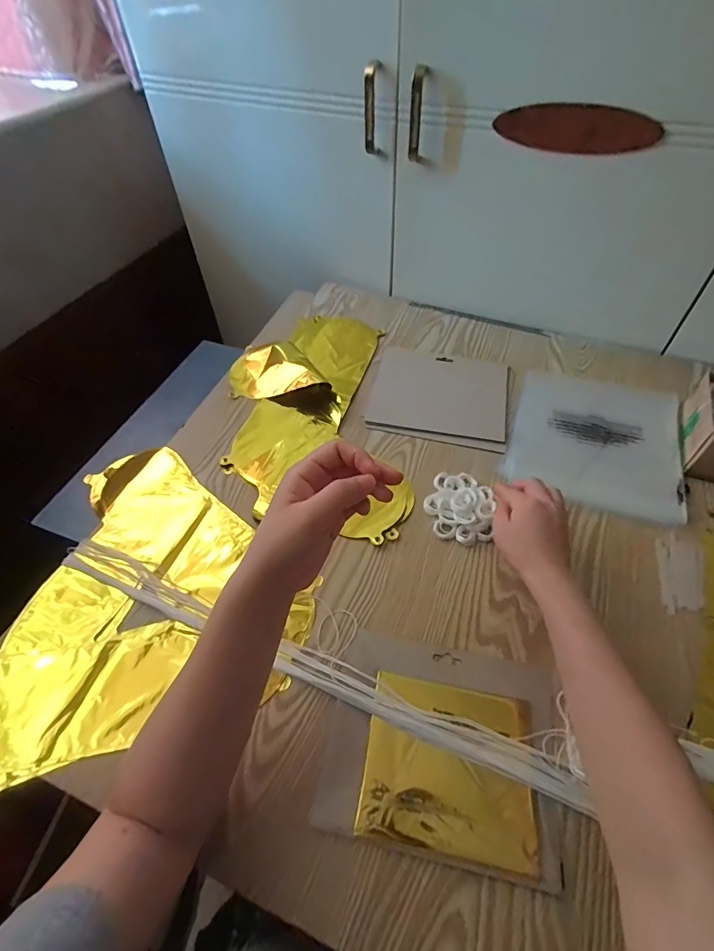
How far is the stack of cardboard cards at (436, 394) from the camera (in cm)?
65.1
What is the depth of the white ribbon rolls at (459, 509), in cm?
53.4
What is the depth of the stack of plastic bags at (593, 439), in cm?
60.1
